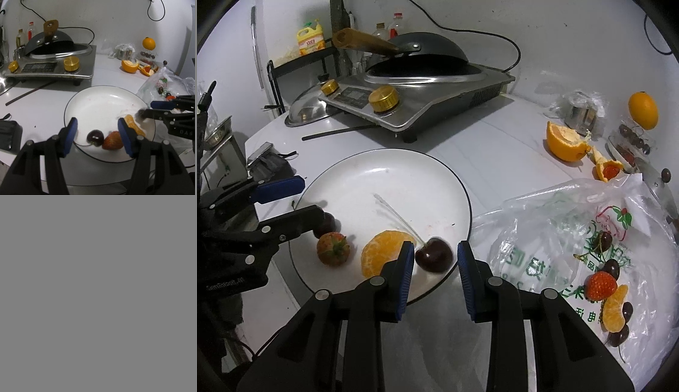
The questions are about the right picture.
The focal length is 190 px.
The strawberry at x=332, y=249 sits 13.4 centimetres from the camera.
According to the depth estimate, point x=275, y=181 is 12.9 centimetres from the camera.
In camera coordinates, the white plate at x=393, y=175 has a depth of 22.5 centimetres.
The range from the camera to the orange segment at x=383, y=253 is 14.1 centimetres.
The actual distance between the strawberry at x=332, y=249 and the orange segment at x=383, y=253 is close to 4.5 centimetres.
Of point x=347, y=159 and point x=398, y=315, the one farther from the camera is point x=347, y=159.
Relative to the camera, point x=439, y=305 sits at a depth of 13.7 centimetres.
